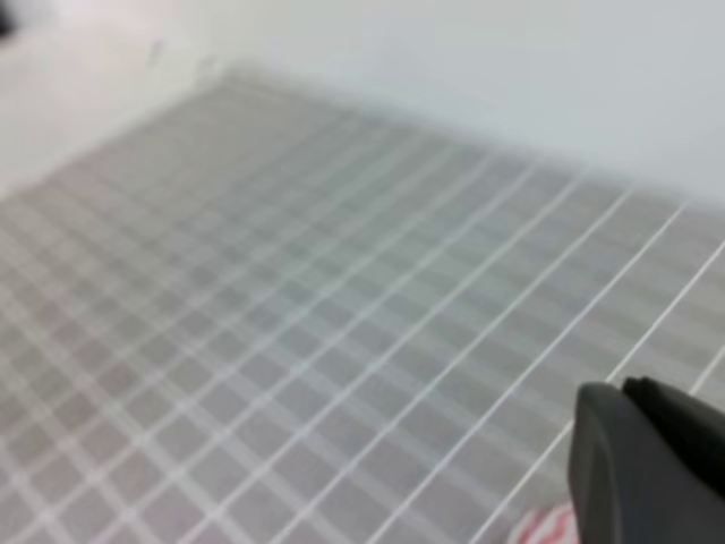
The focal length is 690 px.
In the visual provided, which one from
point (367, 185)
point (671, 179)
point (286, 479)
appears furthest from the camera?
point (367, 185)

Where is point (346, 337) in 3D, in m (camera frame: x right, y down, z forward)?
(-0.003, 0.035, 0.533)

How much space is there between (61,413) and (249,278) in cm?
18.5

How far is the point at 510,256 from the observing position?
568 millimetres

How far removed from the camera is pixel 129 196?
745 mm

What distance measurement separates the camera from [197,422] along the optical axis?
49.6 centimetres

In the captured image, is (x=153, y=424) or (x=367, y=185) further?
(x=367, y=185)

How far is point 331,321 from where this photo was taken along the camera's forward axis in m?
0.549

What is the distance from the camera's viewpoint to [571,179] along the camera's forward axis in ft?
2.067

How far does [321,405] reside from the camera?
1.600 feet

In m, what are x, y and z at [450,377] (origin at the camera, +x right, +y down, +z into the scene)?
(0.071, 0.060, 0.486)

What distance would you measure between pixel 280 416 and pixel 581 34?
0.407 metres

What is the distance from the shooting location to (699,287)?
1.664ft

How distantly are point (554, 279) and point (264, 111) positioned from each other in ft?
1.479

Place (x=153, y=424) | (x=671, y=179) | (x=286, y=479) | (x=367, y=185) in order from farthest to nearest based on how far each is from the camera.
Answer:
(x=367, y=185)
(x=671, y=179)
(x=153, y=424)
(x=286, y=479)

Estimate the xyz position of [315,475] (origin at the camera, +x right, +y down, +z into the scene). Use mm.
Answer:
(-22, 118, 447)

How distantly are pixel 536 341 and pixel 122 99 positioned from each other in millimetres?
653

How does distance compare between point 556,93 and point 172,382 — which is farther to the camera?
point 556,93

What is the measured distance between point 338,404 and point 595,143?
0.357m

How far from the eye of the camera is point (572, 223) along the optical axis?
58.5 cm

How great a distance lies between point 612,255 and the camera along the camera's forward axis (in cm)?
54.8

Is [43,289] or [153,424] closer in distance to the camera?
[153,424]

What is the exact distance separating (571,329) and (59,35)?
0.713 metres
